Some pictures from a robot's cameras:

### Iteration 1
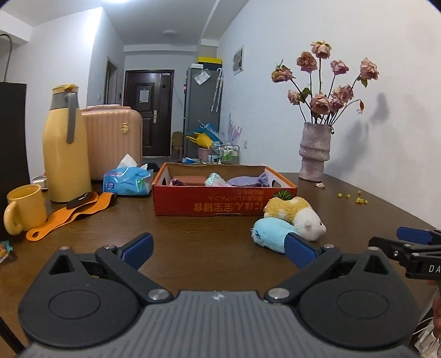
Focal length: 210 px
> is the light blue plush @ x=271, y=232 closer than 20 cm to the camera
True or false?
False
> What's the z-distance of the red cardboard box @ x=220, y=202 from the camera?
43.6 cm
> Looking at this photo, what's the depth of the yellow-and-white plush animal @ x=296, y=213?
39.0 cm
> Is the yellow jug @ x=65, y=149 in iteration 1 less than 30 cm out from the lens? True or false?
False

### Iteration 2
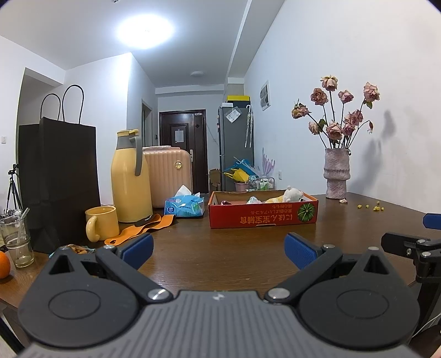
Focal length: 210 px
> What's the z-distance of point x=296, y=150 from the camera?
176.1 cm
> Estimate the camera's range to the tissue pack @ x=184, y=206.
67.8 cm
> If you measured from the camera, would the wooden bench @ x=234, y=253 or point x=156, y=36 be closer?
The wooden bench @ x=234, y=253
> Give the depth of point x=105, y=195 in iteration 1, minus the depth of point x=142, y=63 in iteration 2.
-257.7 cm

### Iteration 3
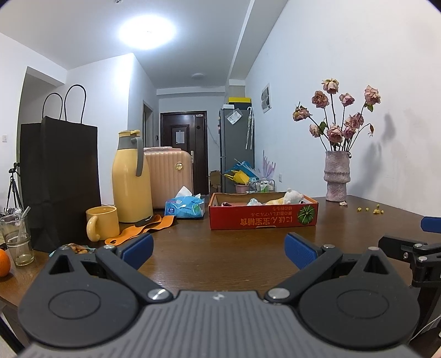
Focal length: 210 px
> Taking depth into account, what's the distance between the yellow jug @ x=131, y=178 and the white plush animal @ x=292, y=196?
51.1 cm
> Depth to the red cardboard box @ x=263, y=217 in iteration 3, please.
56.6 cm
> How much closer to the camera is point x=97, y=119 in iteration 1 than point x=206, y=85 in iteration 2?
399.2 cm
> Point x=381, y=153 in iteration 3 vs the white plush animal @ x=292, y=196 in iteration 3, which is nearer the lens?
The white plush animal @ x=292, y=196 in iteration 3
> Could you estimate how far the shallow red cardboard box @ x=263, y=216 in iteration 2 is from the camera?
56.5 cm
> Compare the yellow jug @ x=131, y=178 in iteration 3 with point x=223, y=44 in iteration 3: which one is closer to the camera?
The yellow jug @ x=131, y=178 in iteration 3
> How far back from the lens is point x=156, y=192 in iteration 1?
40.7 cm
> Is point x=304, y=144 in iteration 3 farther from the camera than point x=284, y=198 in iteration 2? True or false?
True
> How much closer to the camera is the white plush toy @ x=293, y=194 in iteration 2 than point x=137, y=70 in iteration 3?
234.4 cm
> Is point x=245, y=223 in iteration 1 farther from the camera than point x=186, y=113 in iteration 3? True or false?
False
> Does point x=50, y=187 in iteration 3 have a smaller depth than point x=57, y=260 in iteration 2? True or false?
False
